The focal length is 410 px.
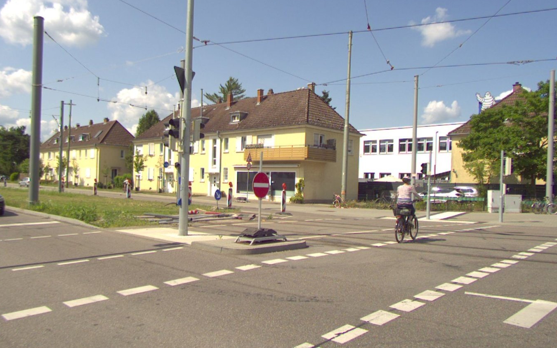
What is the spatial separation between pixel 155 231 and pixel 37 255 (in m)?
4.00

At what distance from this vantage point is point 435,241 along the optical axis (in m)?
11.7

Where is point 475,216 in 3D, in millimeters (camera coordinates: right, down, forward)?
(10468, 2228, 23476)

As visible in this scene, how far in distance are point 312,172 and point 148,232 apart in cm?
2458

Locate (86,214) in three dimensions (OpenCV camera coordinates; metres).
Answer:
(-6.92, 1.41, 14.08)

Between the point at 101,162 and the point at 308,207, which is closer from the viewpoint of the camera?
the point at 308,207

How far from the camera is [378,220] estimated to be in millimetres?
19253

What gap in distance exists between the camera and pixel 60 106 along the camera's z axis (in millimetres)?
37036

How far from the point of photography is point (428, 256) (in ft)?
29.9

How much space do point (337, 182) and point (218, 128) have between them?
12961 mm

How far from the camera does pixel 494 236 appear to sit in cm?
1349

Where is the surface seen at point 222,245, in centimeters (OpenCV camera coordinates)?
(-117, 143, 838)

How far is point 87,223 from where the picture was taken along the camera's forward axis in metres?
12.7

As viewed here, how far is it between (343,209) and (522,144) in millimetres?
12962

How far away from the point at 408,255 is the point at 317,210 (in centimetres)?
1615

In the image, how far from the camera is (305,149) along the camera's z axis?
32762mm

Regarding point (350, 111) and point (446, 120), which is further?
point (446, 120)

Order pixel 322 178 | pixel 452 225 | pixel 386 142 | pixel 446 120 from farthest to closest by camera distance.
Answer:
pixel 386 142 → pixel 446 120 → pixel 322 178 → pixel 452 225

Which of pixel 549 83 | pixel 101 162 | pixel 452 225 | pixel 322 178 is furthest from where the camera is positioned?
pixel 101 162

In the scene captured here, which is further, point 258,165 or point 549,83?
point 258,165

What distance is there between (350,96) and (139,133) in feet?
131

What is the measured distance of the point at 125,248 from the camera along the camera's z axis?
851cm

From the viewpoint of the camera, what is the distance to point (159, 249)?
8.48m
